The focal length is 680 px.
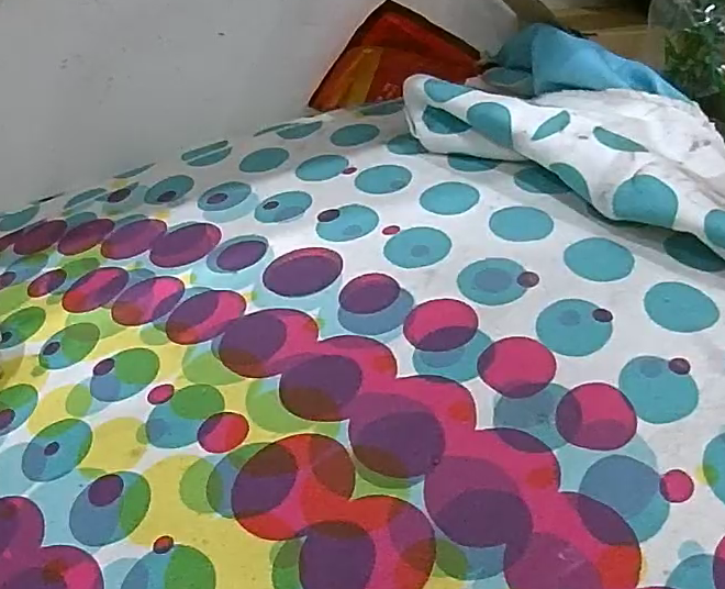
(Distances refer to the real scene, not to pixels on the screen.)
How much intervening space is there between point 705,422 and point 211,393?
14.1 centimetres

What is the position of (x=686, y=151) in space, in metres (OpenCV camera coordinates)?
(0.126, -0.059, 0.239)

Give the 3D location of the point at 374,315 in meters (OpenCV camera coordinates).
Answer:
(0.004, 0.007, 0.214)

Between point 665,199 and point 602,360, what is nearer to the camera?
point 602,360

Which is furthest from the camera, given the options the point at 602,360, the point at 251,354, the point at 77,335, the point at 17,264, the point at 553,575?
the point at 17,264

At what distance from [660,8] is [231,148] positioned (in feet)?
0.739

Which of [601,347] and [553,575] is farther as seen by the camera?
[601,347]

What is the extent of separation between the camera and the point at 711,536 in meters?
0.135

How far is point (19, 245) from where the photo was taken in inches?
11.77

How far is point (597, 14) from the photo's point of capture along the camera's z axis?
0.344 m

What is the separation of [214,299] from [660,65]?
0.237m

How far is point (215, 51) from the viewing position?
326 mm

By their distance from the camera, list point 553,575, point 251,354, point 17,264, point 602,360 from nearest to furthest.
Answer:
point 553,575, point 602,360, point 251,354, point 17,264

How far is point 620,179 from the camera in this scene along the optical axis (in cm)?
22.4

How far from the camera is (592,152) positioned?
23.2cm

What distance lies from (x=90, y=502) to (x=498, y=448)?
4.34 inches

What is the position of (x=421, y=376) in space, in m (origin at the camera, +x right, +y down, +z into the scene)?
(0.017, 0.023, 0.190)

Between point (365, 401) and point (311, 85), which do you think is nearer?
point (365, 401)

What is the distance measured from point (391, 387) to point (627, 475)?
0.069 m

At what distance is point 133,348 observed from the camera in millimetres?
219

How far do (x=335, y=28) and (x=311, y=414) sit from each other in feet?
0.761

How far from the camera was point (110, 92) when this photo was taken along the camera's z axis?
12.63 inches

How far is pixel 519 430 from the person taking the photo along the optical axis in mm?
169
